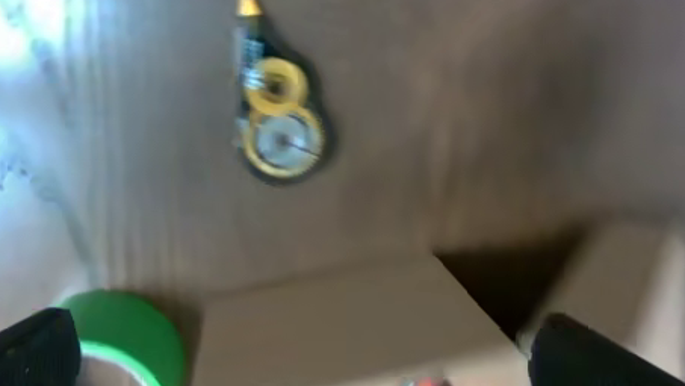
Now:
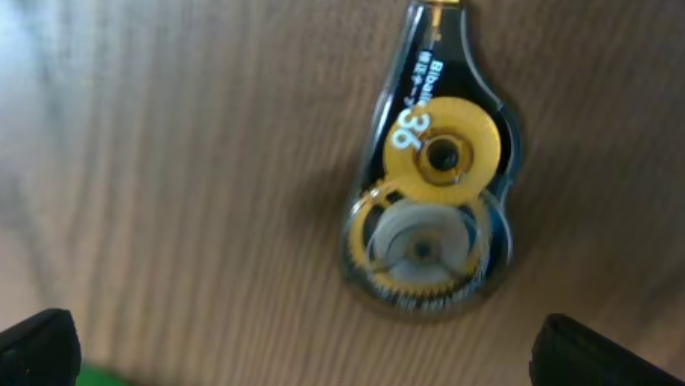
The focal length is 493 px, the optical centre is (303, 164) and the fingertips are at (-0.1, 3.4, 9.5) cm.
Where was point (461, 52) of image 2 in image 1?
[271, 36]
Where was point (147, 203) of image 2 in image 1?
[131, 162]
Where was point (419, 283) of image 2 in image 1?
[289, 161]
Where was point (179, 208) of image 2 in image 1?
[149, 161]
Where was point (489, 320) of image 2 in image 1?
[337, 172]
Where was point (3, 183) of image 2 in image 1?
[45, 174]
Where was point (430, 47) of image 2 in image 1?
[255, 37]
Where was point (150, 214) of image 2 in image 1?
[133, 169]
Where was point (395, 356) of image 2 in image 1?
[293, 216]
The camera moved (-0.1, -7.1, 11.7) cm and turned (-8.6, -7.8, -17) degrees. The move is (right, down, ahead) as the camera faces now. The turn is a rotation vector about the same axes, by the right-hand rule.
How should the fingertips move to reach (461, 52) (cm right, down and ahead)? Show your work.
Same point in image 1: (271, 36)
Lens distortion: small
With the camera's turn undone = (271, 36) rotated by (8.6, 7.8, 17) degrees = (390, -41)
Disparity in y = -41 - 52 = -93 px
Pixels from centre = -41 - 164 = -205 px
Depth = (focal length × move down - pixels from centre × move ahead) / disparity = (493 × (-7.1) - (-205) × 11.7) / (-93) = (-3500.3 - (-2398.5)) / (-93) = -1101.8 / (-93) = 11.8 cm
Right of the camera = (x - centre x) × depth / focal length = (461 - 303) × 11.8 / 493 = 3.8 cm
Down from the camera = (y - centre y) × depth / focal length = (52 - 164) × 11.8 / 493 = -2.7 cm
Offset = (right, down, depth) - fingertips = (3.8, -2.7, 11.8) - (-0.1, 3.4, 9.5) = (3.9, -6.1, 2.3) cm
Between the fingers? no
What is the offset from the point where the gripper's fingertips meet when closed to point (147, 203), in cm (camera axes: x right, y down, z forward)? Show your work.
Same point in image 1: (131, 162)
Lens distortion: small
With the camera's turn undone = (131, 162) rotated by (8.6, 7.8, 17) degrees = (219, 50)
Disparity in y = 50 - 203 = -153 px
Pixels from centre = 50 - 164 = -114 px
Depth = (focal length × move down - pixels from centre × move ahead) / disparity = (493 × (-7.1) - (-114) × 11.7) / (-153) = (-3500.3 - (-1333.8)) / (-153) = -2166.5 / (-153) = 14.2 cm
Right of the camera = (x - centre x) × depth / focal length = (147 - 303) × 14.2 / 493 = -4.5 cm
Down from the camera = (y - centre y) × depth / focal length = (203 - 164) × 14.2 / 493 = 1.1 cm
Offset = (right, down, depth) - fingertips = (-4.5, 1.1, 14.2) - (-0.1, 3.4, 9.5) = (-4.4, -2.3, 4.7) cm
Between the fingers? no
